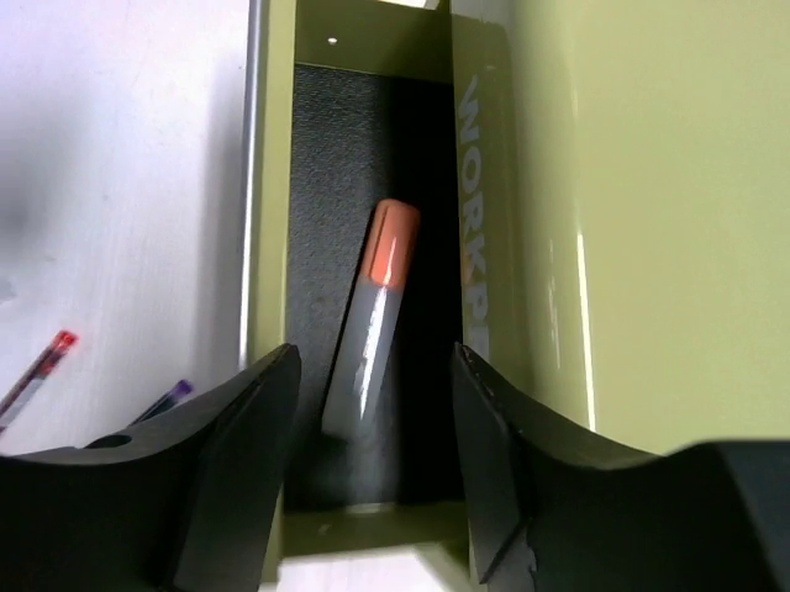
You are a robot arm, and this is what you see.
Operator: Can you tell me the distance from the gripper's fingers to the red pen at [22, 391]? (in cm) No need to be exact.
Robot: Distance is 23 centimeters.
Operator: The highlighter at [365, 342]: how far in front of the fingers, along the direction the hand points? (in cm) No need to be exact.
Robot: 5 centimeters.
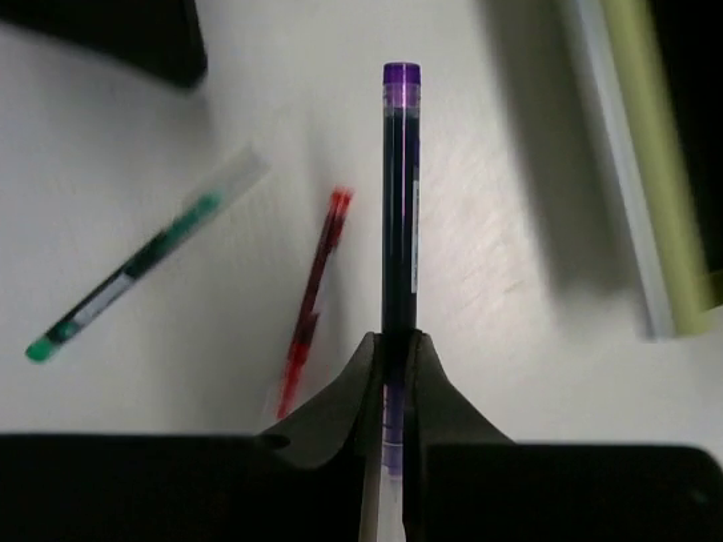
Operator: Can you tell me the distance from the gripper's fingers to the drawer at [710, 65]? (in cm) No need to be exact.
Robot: Distance is 21 centimeters.
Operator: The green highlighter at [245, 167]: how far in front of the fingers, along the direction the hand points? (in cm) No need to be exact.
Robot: 12 centimeters.
